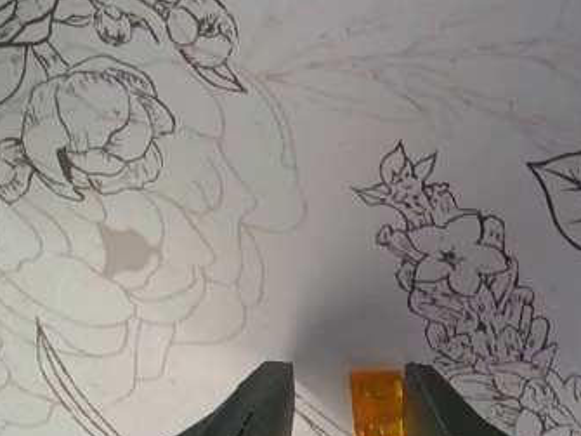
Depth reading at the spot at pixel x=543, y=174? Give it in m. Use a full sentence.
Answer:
From the viewpoint of this photo, the spot at pixel x=543, y=174 is 0.143 m away.
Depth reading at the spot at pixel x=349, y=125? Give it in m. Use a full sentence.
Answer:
From the viewpoint of this photo, the spot at pixel x=349, y=125 is 0.146 m away.
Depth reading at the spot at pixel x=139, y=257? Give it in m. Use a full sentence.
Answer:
From the viewpoint of this photo, the spot at pixel x=139, y=257 is 0.156 m away.
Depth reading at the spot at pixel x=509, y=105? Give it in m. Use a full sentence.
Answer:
From the viewpoint of this photo, the spot at pixel x=509, y=105 is 0.142 m away.
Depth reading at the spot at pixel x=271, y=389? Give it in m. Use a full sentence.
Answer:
From the viewpoint of this photo, the spot at pixel x=271, y=389 is 0.118 m away.
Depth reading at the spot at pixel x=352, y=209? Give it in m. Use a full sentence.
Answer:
From the viewpoint of this photo, the spot at pixel x=352, y=209 is 0.149 m away.
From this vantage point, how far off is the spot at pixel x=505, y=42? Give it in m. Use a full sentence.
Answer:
From the viewpoint of this photo, the spot at pixel x=505, y=42 is 0.140 m away.
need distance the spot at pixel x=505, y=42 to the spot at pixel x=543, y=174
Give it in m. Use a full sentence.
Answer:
A string stretched from the spot at pixel x=505, y=42 to the spot at pixel x=543, y=174 would measure 0.028 m.
